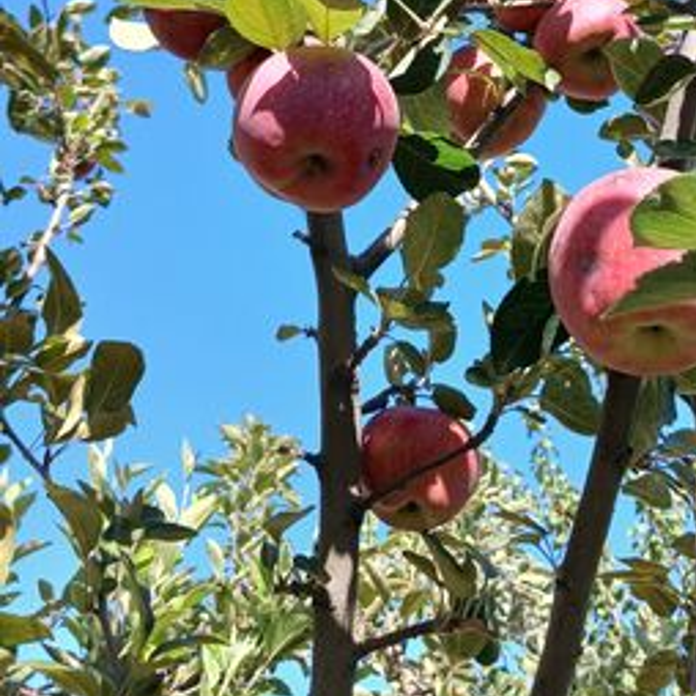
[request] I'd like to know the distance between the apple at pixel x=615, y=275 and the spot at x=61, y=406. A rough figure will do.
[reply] Between the apple at pixel x=615, y=275 and the spot at x=61, y=406, the distance is 45 cm.
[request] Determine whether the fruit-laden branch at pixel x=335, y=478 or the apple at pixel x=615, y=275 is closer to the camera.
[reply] Comparing the fruit-laden branch at pixel x=335, y=478 and the apple at pixel x=615, y=275, the smaller distance from the camera belongs to the apple.
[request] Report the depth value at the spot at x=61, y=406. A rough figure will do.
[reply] The estimated depth of the spot at x=61, y=406 from the camera is 115 cm.
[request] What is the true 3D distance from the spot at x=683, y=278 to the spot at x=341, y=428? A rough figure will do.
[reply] Straight-line distance, the spot at x=683, y=278 to the spot at x=341, y=428: 40 cm.
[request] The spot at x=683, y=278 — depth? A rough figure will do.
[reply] The depth of the spot at x=683, y=278 is 62 cm.
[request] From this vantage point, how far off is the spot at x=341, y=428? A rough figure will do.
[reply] From the look of it, the spot at x=341, y=428 is 99 cm from the camera.
